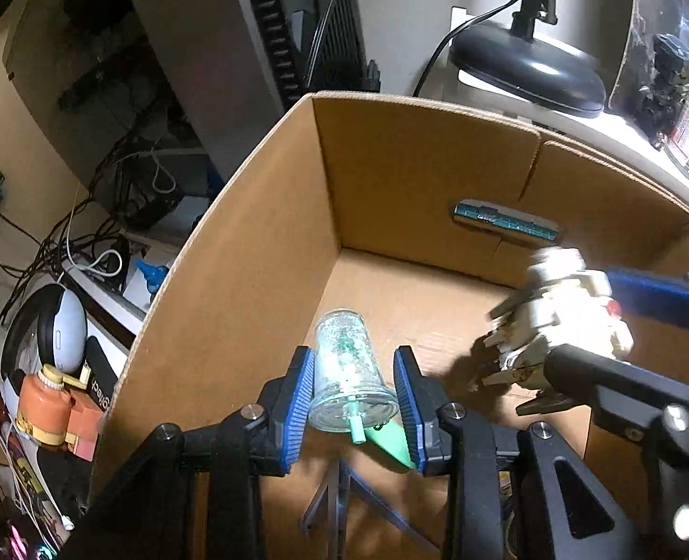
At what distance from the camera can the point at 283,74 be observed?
5.96 inches

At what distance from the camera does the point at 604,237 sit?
143 millimetres

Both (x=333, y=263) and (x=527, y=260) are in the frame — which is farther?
(x=333, y=263)

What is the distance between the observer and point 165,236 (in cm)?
45.8

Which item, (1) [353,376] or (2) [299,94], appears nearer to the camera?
(1) [353,376]

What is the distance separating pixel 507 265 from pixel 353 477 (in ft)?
0.656

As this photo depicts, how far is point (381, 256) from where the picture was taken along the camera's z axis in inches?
10.49

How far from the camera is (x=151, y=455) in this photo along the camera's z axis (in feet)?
0.181

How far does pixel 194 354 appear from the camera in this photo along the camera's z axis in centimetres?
10.9

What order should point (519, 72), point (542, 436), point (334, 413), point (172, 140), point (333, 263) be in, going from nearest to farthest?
1. point (542, 436)
2. point (334, 413)
3. point (519, 72)
4. point (333, 263)
5. point (172, 140)

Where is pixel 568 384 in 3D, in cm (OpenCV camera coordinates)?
(6.9, 3.3, 6.8)

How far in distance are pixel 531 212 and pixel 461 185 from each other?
0.051 metres

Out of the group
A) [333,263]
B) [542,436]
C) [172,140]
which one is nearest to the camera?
[542,436]

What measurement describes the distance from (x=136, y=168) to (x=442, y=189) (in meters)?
0.590

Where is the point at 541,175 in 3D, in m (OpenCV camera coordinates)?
(0.112, -0.060, 0.134)

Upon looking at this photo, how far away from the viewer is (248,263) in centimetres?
13.5

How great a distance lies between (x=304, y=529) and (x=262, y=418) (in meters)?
0.164

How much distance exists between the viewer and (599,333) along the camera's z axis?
0.072 m

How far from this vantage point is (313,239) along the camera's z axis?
0.669 feet

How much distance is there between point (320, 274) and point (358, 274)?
4.0 centimetres

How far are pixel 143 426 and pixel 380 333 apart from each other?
0.603 feet

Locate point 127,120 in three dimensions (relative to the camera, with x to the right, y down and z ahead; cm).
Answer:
(-46.4, -33.7, 43.2)

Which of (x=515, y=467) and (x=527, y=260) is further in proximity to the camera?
(x=527, y=260)
